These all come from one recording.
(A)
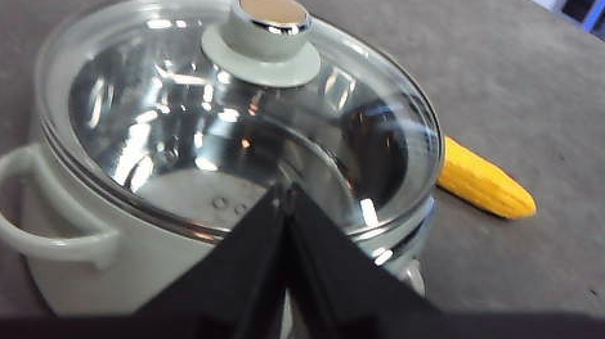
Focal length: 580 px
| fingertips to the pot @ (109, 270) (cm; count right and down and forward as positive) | (-8.3, 10.6, 12.1) |
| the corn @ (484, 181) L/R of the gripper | right |
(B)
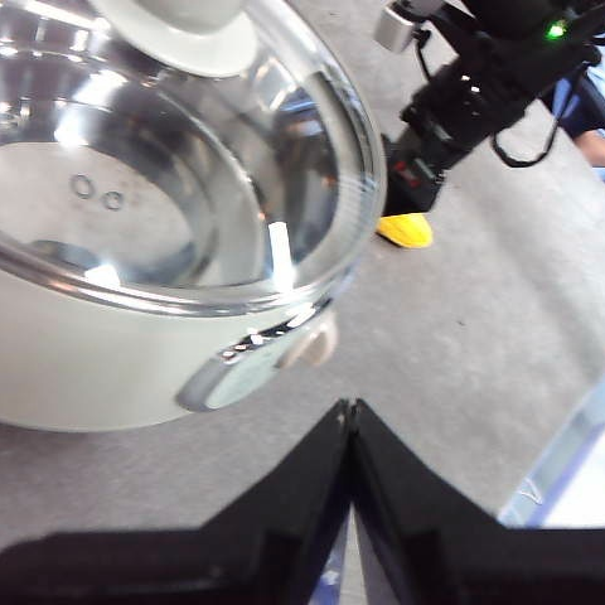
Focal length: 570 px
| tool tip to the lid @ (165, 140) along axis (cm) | 25.4 |
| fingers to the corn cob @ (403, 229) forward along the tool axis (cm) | 37.3 |
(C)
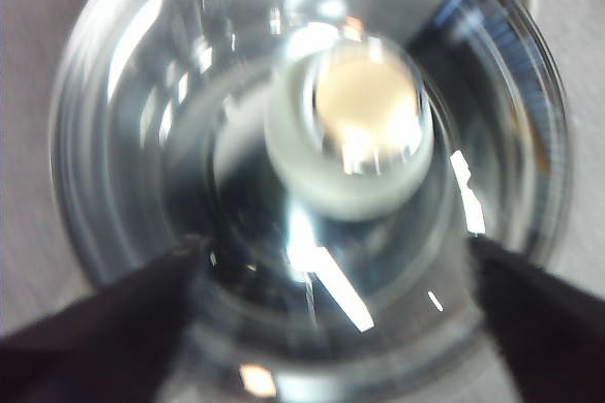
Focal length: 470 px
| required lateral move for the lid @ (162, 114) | left |
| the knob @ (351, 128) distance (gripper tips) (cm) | 5.6 |
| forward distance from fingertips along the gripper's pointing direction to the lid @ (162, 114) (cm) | 13.3 |
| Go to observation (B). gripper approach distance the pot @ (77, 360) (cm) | 7.8 |
